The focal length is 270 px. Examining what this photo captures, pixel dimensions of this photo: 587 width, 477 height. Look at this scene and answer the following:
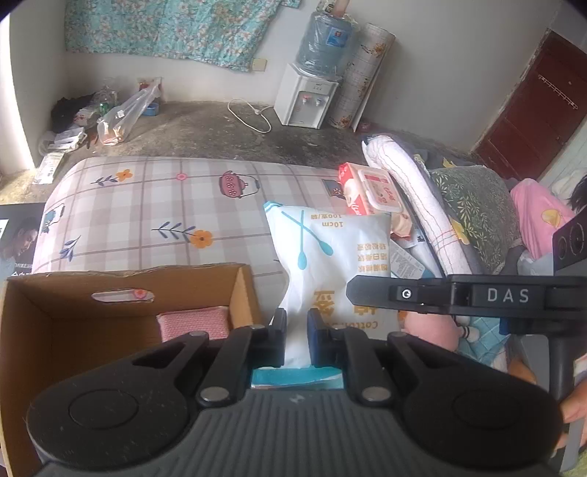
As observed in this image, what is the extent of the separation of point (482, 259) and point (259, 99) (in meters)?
1.64

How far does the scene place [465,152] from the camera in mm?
2365

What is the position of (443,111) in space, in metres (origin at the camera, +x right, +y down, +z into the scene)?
(1.262, -1.199, 1.901)

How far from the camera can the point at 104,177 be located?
0.41m

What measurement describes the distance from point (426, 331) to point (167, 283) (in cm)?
33.8

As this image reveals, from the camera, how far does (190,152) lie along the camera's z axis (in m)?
1.19

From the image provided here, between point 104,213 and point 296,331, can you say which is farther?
point 104,213

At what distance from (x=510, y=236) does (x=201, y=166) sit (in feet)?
2.67

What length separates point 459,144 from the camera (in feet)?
7.49

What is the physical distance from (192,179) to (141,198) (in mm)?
102

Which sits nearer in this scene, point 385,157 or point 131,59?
point 385,157

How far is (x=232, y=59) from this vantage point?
129.2 centimetres

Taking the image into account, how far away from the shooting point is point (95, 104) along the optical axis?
1.04 meters

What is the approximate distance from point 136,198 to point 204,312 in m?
0.25

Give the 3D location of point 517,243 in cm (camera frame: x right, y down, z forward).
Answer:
(69.1, -2.2, 65.5)

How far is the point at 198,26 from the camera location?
3.466 ft

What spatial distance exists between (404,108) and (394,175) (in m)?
1.71

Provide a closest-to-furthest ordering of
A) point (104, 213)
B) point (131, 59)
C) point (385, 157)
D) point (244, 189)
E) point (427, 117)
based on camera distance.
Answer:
1. point (104, 213)
2. point (244, 189)
3. point (385, 157)
4. point (131, 59)
5. point (427, 117)

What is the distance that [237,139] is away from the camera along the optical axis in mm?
1343

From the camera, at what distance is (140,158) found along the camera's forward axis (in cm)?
47.3

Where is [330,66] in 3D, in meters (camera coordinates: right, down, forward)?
(0.190, -1.045, 1.299)

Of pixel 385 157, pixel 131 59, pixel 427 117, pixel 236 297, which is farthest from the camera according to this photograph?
pixel 427 117

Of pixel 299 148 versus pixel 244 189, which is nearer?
pixel 244 189
